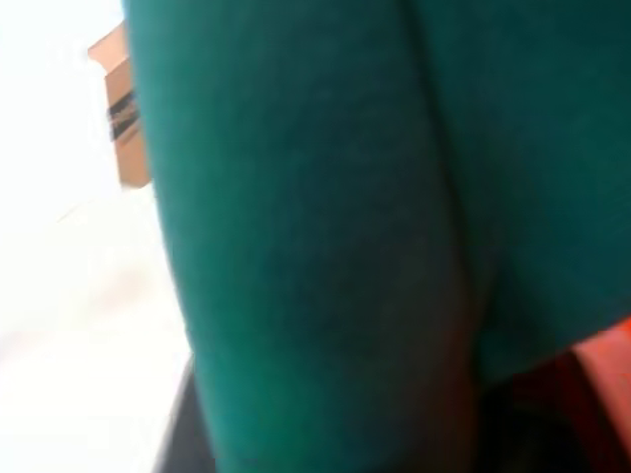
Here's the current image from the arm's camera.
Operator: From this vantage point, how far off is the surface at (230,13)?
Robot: 0.051m
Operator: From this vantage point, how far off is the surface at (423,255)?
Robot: 0.057m
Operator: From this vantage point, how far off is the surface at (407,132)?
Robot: 0.056m
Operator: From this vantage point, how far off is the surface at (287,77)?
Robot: 0.054m
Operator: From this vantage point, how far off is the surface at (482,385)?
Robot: 0.064m
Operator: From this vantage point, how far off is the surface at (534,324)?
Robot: 0.061m
